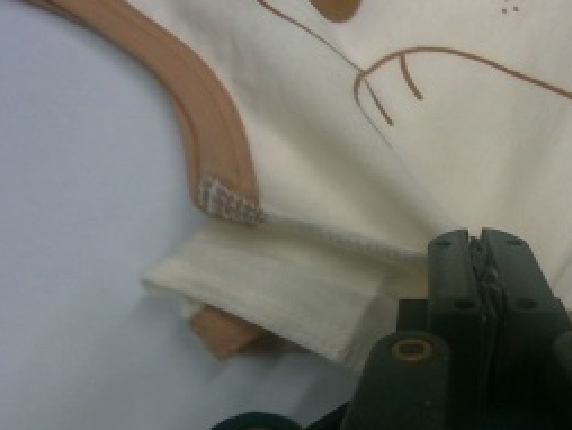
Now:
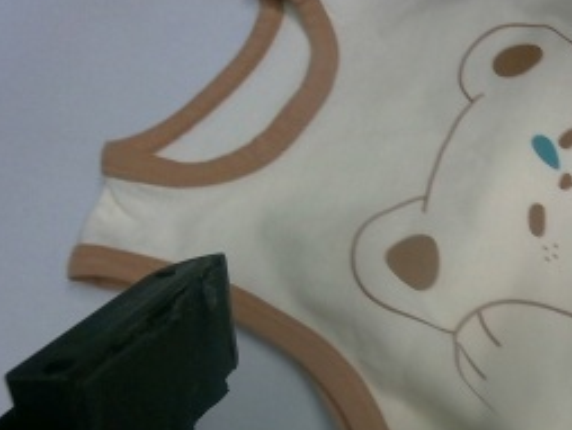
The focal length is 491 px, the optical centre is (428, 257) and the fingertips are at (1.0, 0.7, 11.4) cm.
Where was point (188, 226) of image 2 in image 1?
out of view
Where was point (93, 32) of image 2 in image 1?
out of view
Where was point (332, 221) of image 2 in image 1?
out of view
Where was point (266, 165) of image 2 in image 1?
out of view
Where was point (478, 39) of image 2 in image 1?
out of view
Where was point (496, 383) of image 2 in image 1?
[405, 136]
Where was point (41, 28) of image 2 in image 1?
out of view
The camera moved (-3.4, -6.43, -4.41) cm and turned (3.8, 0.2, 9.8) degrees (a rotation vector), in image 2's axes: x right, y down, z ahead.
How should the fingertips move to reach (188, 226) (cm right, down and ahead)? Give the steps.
Same point in image 1: out of view, so can't triangulate
Depth: about 19.1 cm
Right of the camera = (x - centre x) * depth / focal length = (188 - 428) * 19.1 / 491 = -9.3 cm
Down from the camera = (y - centre y) * depth / focal length = (226 - 257) * 19.1 / 491 = -1.2 cm
Offset = (right, down, depth) - fingertips = (-9.3, -1.2, 19.1) - (1.0, 0.7, 11.4) = (-10.3, -1.9, 7.7) cm
Between the fingers? no
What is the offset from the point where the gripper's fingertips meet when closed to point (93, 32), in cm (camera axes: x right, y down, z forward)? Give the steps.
Same point in image 1: out of view, so can't triangulate
Depth: about 22.9 cm
Right of the camera: about -15.8 cm
Down from the camera: about -10.6 cm
Offset = (right, down, depth) - fingertips = (-15.8, -10.6, 22.9) - (1.0, 0.7, 11.4) = (-16.8, -11.3, 11.5) cm
Between the fingers? no
